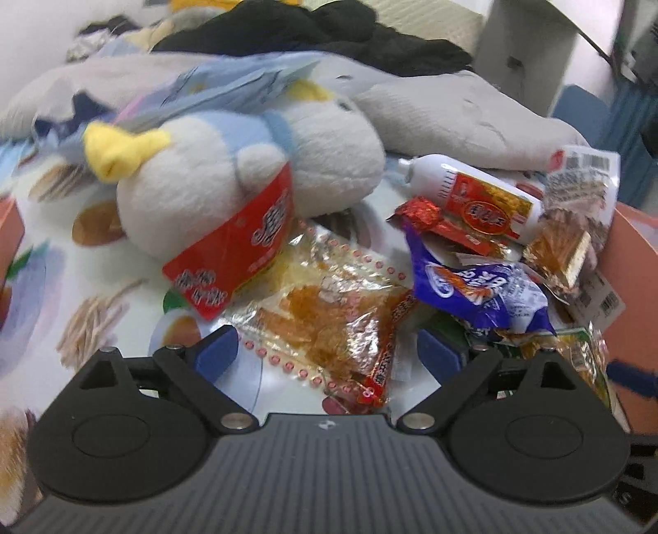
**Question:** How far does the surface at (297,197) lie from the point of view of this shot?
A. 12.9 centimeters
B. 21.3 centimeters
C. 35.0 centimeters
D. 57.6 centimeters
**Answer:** B.

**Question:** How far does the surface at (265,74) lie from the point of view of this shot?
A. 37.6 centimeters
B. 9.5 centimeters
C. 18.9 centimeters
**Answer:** C.

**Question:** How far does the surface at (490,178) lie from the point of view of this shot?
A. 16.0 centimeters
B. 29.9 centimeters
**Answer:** B.

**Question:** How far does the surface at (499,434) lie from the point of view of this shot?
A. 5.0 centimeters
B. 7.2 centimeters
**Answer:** A.

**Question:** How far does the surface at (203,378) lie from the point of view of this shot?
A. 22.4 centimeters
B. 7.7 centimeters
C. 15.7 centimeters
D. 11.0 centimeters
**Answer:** B.

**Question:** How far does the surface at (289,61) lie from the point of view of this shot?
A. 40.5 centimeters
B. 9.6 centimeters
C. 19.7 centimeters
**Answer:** C.

